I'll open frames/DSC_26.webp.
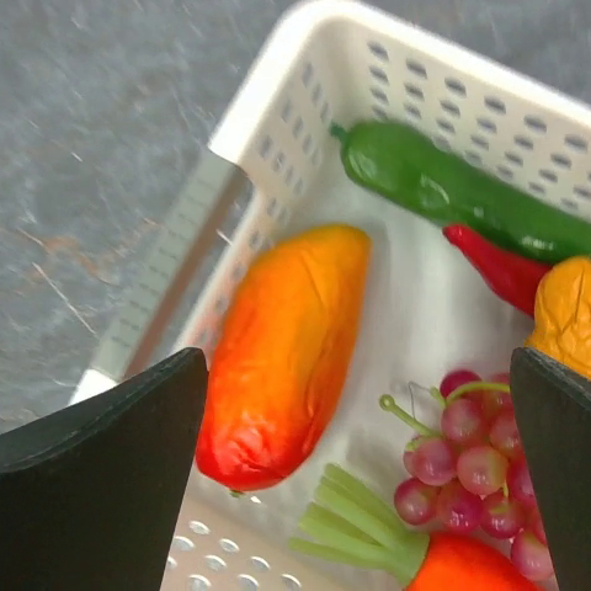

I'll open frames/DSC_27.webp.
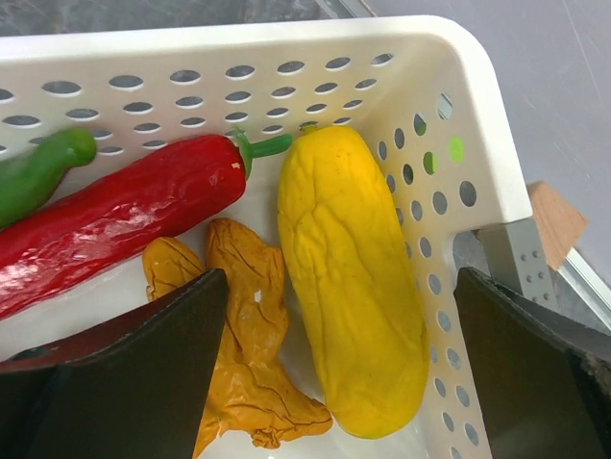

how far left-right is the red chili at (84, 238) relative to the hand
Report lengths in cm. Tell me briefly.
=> About 8.7 cm to the left, I think.
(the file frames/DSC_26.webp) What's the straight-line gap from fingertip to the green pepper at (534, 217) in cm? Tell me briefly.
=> Around 11.4 cm, I'd say.
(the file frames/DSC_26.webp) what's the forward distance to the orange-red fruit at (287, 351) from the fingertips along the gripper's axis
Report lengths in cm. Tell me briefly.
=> 2.8 cm in the pointing direction.
